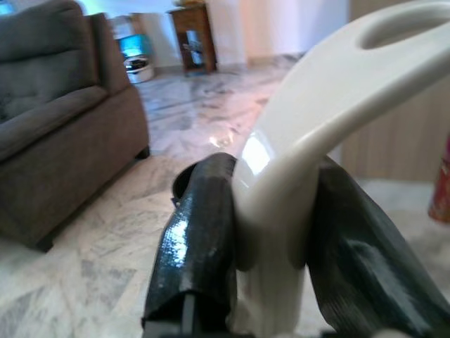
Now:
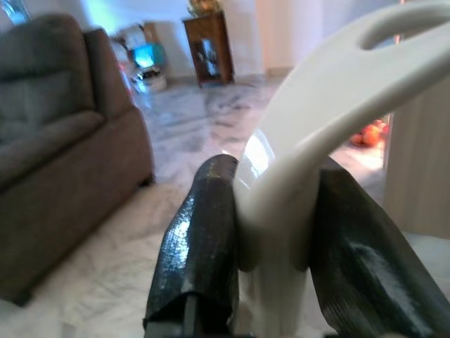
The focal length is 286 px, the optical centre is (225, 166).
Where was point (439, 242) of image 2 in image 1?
[385, 183]
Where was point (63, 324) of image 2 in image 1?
[82, 260]
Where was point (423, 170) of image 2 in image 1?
[371, 124]
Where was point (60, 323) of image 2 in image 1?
[79, 260]
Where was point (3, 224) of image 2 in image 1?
[30, 175]
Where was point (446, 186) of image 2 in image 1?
[388, 136]
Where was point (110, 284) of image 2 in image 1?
[119, 231]
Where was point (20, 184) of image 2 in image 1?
[43, 142]
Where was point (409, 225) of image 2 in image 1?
[364, 172]
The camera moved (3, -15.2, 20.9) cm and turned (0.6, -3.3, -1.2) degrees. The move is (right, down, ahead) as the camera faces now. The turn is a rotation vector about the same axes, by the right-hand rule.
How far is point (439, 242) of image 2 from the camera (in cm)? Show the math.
In image 1: (385, 183)
Lens distortion: small
Without the rotation = (385, 183) rotated by (-0.6, 3.3, 1.2) degrees = (407, 190)
Disparity in y = 190 − 242 = -52 px
Pixels from centre = 190 − 166 = 24 px
Depth = (focal length × move down − pixels from centre × move ahead) / disparity = (286 × (-15.2) − 24 × 20.9) / (-52) = (-4347.2 − 501.6) / (-52) = -4848.8 / (-52) = 93.2 cm
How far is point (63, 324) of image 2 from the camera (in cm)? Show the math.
In image 1: (82, 260)
Lens distortion: small
Without the rotation = (82, 260) rotated by (-0.6, 3.3, 1.2) degrees = (100, 258)
Disparity in y = 258 − 324 = -66 px
Pixels from centre = 258 − 166 = 92 px
Depth = (focal length × move down − pixels from centre × move ahead) / disparity = (286 × (-15.2) − 92 × 20.9) / (-66) = (-4347.2 − 1922.8) / (-66) = -6270 / (-66) = 95.0 cm
